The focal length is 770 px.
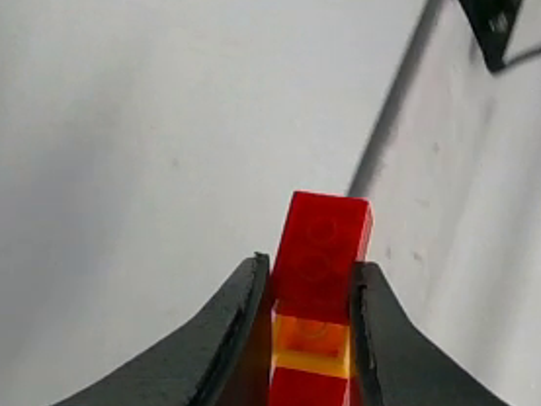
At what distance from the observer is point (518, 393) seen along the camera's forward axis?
63.9cm

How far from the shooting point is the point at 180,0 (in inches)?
11.50

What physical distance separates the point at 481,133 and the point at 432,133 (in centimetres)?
9.0

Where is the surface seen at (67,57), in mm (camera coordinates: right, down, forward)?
(-66, -48, 256)

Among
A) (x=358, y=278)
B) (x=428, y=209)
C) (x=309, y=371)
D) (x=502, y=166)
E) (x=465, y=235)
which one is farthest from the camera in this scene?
(x=502, y=166)

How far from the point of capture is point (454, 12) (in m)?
0.46

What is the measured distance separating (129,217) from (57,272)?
3.4cm

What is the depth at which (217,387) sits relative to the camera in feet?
0.28

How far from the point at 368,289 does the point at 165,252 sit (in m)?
0.18

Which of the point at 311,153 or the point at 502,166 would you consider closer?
the point at 311,153

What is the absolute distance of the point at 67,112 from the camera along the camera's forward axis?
0.846 ft

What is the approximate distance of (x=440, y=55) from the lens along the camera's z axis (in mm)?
450

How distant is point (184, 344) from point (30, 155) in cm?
16.5

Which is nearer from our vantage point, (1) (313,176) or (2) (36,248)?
(2) (36,248)

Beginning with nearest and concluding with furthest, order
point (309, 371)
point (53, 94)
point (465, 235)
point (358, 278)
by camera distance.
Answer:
point (358, 278)
point (309, 371)
point (53, 94)
point (465, 235)

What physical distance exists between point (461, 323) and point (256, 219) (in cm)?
26.1

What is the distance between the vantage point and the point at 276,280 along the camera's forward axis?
148 millimetres

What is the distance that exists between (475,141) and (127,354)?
31.9 centimetres

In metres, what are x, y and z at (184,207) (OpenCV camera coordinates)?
(-0.033, 0.002, 0.304)

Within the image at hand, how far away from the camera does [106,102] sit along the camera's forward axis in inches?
10.64

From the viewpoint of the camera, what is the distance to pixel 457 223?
517 mm

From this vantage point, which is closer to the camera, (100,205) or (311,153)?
(100,205)

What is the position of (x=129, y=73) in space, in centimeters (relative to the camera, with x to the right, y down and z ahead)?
(-4.9, -4.6, 27.6)
